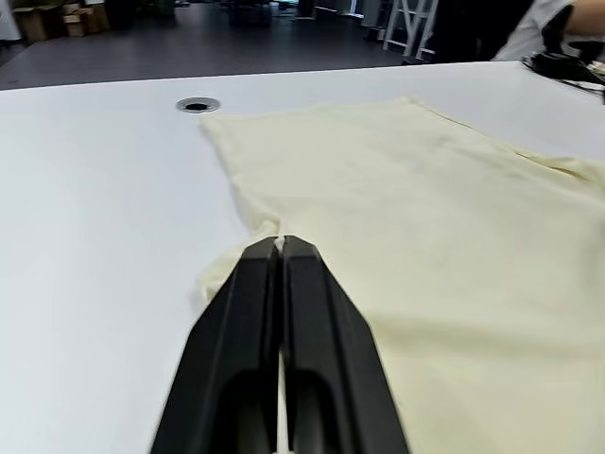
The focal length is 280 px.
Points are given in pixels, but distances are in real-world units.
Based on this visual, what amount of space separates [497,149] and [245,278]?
15.66 inches

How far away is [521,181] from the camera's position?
0.302 meters

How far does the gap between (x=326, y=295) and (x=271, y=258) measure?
2.0 cm

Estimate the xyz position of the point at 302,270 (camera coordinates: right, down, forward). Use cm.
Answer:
(0.0, 0.7, 7.1)

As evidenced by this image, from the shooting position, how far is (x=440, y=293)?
0.618ft

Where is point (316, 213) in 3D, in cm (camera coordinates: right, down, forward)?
(1.2, -2.3, 24.0)

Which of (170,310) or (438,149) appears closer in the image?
(170,310)

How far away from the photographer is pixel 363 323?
0.063 meters

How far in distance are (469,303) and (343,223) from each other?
0.104 metres

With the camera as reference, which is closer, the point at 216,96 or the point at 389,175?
the point at 389,175

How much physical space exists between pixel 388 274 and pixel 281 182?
0.138 meters

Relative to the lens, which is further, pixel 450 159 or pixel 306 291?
pixel 450 159

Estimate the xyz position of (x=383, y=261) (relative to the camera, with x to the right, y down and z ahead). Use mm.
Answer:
(59, 15, 206)

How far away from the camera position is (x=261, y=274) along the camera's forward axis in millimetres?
71

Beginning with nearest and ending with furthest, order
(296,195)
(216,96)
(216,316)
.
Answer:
(216,316) → (296,195) → (216,96)

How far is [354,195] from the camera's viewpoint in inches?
10.61

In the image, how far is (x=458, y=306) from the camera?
0.184m

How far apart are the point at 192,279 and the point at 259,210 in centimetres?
7.9

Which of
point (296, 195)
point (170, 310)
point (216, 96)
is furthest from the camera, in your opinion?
point (216, 96)

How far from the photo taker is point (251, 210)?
0.787 ft

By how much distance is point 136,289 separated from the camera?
0.183 meters

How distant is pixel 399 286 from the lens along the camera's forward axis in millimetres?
191

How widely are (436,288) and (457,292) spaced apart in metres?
0.016
